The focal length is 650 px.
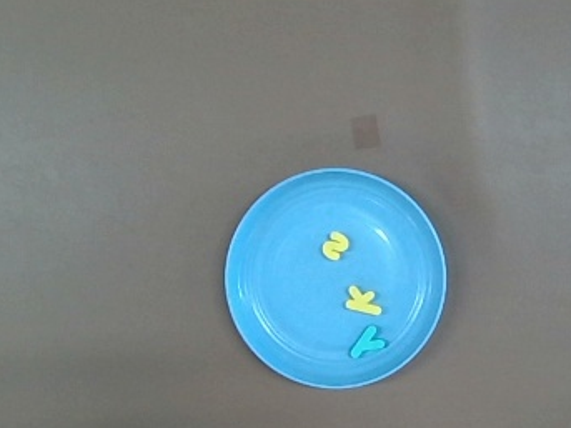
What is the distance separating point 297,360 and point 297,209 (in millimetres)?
139

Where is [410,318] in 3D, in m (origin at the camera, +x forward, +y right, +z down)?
(0.578, 0.114, 0.096)

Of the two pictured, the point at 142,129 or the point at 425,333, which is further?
the point at 142,129

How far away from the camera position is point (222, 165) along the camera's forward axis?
61.0 centimetres

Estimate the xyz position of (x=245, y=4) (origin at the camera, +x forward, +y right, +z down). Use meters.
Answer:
(0.611, -0.035, -0.190)

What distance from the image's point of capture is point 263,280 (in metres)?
0.594

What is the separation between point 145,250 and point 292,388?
189 mm

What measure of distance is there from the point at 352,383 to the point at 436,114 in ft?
0.843

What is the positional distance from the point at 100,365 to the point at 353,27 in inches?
15.53

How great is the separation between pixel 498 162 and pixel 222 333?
0.301m

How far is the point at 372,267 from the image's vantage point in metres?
0.586

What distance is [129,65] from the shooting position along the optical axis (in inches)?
24.53

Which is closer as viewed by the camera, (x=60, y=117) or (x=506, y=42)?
(x=506, y=42)

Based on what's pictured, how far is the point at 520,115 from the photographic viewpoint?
0.578 m

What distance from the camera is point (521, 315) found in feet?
1.884

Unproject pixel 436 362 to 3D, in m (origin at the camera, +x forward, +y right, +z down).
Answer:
(0.582, 0.141, 0.138)

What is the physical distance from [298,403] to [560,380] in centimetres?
24.5

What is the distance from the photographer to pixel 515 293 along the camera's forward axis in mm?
575

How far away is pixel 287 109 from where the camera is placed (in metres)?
0.604

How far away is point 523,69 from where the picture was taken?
0.579m

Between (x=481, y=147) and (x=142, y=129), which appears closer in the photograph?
(x=481, y=147)
